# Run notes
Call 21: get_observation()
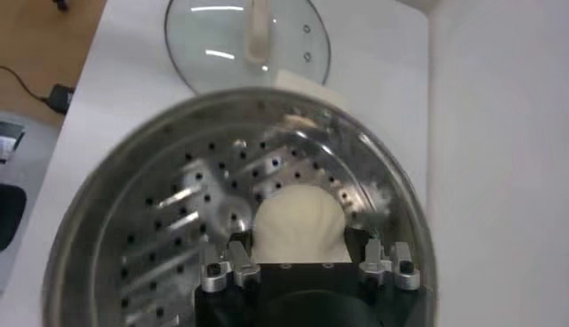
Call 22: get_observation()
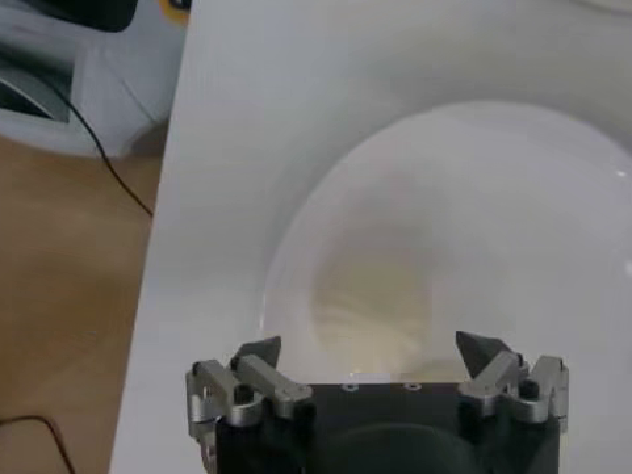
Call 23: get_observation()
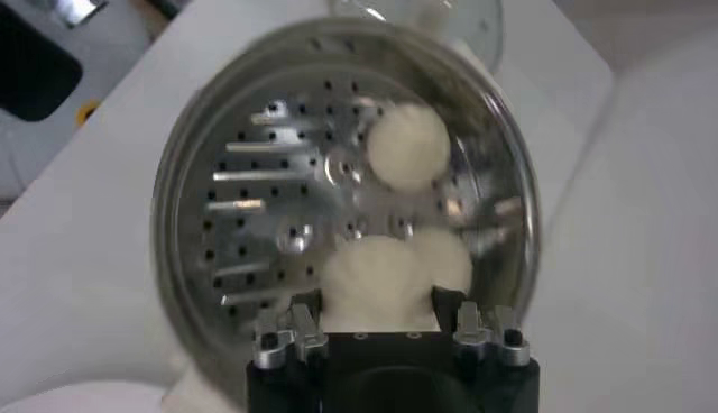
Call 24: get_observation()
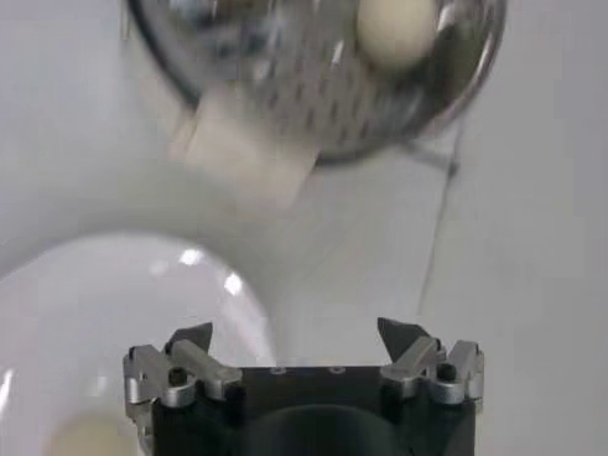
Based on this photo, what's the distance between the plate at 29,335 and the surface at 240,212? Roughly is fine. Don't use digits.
two hundred thirty-four millimetres
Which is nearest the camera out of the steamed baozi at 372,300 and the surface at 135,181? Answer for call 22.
the steamed baozi at 372,300
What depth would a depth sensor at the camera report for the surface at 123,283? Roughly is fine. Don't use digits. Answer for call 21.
two hundred forty-two millimetres
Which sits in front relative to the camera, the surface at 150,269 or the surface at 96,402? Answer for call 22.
the surface at 150,269
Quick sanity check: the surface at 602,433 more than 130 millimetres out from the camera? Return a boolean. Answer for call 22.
true
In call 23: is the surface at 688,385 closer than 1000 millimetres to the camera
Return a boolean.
true
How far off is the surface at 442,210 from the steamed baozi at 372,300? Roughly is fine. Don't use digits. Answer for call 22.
seventy-seven millimetres
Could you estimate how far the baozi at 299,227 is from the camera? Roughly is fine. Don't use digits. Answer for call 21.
two hundred thirty-three millimetres
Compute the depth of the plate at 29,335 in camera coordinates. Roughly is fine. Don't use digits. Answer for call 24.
three hundred fifty-five millimetres
